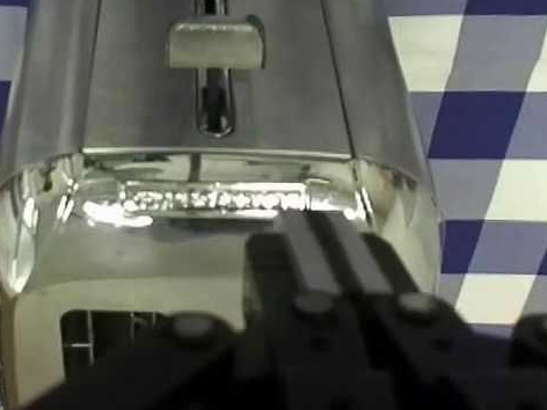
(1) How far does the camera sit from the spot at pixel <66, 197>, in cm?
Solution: around 24.7 cm
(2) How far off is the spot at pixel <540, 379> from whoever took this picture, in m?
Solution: around 0.111 m
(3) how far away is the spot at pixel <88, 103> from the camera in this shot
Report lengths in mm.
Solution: around 262 mm
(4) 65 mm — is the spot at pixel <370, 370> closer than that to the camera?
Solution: no
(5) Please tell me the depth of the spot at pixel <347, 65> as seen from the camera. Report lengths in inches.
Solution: around 11.1 in
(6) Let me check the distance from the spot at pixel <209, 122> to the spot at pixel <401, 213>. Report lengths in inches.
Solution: around 2.5 in
